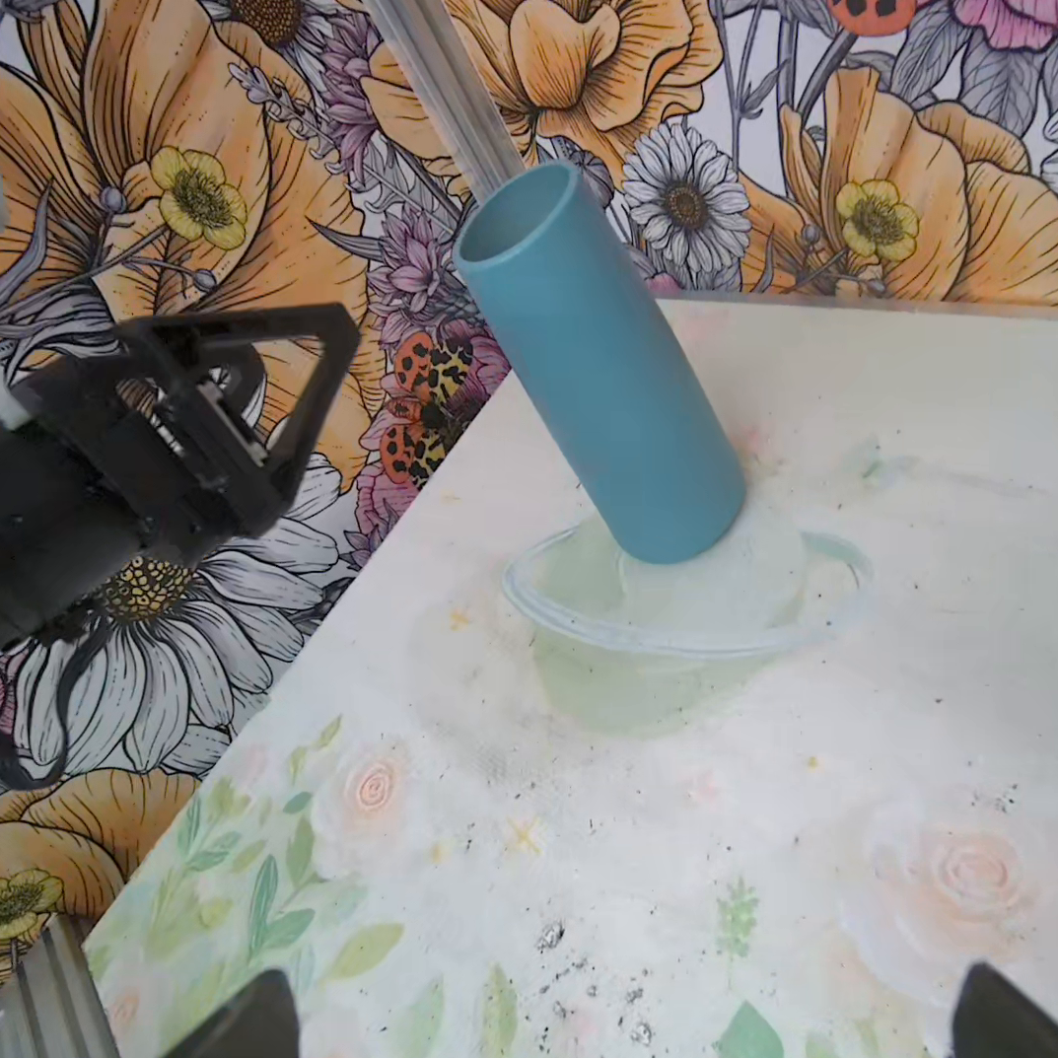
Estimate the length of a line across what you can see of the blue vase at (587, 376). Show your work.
Physical span ≈ 8.2 cm
Edge pixels: (536, 406), (671, 329)
Apparent span = √((671 - 536)² + (406 - 329)²) = 155 px
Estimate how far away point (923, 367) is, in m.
0.44
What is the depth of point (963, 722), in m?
0.33
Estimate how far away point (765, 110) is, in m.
0.46
